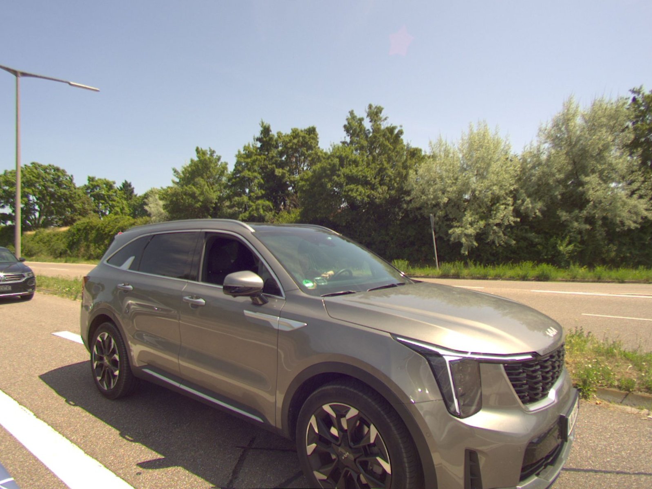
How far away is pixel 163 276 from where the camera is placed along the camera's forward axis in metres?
3.37

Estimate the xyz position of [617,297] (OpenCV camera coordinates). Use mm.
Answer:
(8000, 1407, 11878)

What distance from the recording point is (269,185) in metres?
30.4

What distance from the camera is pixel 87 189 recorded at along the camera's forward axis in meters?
76.0

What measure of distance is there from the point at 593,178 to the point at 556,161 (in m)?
1.81

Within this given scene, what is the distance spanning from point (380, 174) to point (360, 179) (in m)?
3.90

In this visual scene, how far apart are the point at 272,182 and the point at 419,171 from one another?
36.3 feet

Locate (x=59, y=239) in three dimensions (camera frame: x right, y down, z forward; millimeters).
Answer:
(-31576, -516, 45797)

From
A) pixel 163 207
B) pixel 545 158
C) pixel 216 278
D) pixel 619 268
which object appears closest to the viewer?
pixel 216 278

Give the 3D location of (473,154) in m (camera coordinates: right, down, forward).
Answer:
(8.77, -5.26, 25.13)

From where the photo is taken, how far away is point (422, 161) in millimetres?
25876

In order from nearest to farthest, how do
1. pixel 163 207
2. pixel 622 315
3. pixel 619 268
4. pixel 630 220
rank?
pixel 622 315
pixel 630 220
pixel 619 268
pixel 163 207

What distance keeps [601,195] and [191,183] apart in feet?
81.1

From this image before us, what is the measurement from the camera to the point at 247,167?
99.0ft

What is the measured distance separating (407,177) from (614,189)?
32.2 ft

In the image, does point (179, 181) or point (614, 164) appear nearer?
point (614, 164)

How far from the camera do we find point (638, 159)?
20.1 m

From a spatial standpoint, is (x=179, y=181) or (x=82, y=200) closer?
(x=179, y=181)

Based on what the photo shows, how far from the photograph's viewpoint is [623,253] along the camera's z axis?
69.8 feet

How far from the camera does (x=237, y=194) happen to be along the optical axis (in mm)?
29040

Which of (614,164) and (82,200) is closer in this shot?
(614,164)

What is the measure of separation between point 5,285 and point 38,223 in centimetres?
5759

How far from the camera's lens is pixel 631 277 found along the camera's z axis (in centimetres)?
1758
